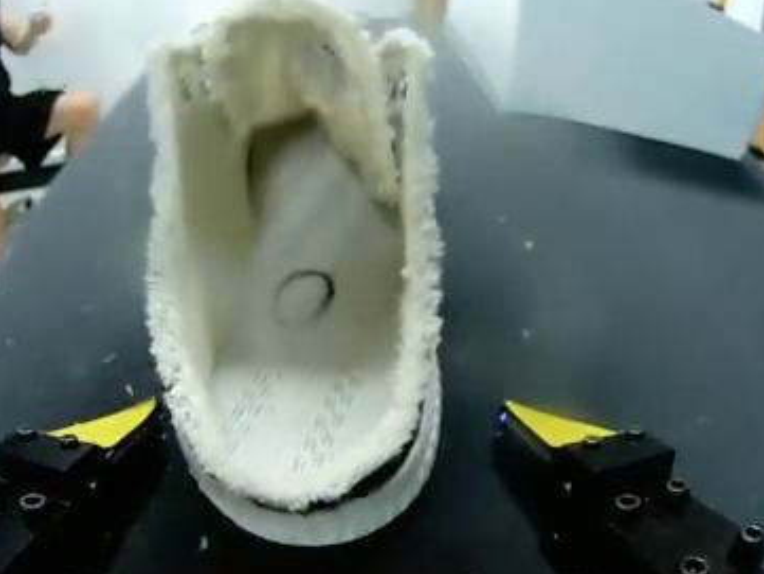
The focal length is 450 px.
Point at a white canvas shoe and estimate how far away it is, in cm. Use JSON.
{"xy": [295, 255], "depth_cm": 18.4}
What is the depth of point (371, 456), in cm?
8.6
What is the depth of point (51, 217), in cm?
23.1
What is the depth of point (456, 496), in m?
0.120
